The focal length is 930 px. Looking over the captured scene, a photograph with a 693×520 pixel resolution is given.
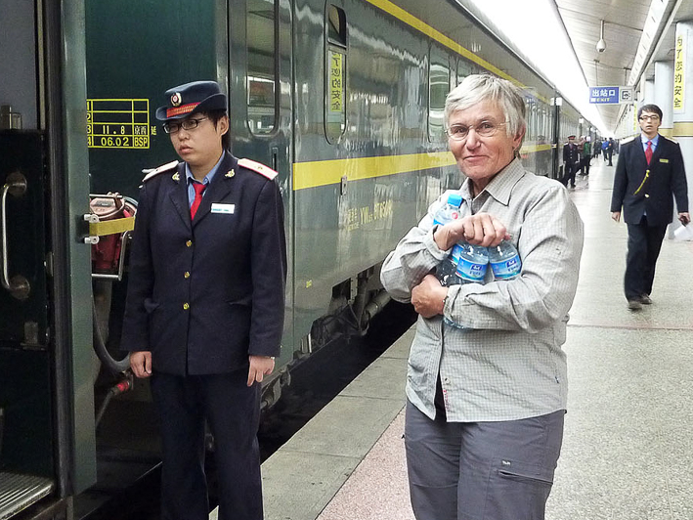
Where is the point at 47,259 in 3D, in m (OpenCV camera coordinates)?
(-0.98, 0.00, 3.01)

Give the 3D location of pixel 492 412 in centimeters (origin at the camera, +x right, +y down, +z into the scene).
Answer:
(37, 39, 238)

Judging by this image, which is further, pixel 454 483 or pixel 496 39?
pixel 496 39

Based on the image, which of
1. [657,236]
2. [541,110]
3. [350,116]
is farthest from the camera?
[541,110]

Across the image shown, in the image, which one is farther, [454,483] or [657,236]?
[657,236]

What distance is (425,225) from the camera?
2525 mm

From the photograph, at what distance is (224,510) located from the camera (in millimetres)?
3342

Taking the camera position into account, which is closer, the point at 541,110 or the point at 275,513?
the point at 275,513

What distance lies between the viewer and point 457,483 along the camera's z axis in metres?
2.53

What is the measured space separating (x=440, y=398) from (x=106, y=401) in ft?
5.56

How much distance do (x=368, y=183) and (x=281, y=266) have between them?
10.0ft

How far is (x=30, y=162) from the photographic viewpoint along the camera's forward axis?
9.77 ft

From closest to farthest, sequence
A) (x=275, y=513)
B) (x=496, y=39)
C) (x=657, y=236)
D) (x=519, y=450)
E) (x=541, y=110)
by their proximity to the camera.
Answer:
(x=519, y=450)
(x=275, y=513)
(x=657, y=236)
(x=496, y=39)
(x=541, y=110)

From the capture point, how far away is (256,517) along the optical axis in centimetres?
333

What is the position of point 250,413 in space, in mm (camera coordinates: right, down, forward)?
(-342, 549, 3318)

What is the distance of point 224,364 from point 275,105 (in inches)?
71.4

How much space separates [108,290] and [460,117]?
202 centimetres

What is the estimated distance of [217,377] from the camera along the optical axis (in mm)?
3237

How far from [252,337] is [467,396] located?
1011mm

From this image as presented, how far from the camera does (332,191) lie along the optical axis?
5.47m

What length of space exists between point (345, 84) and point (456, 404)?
353 centimetres

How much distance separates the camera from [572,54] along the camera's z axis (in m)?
42.7

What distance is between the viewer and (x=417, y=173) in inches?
307
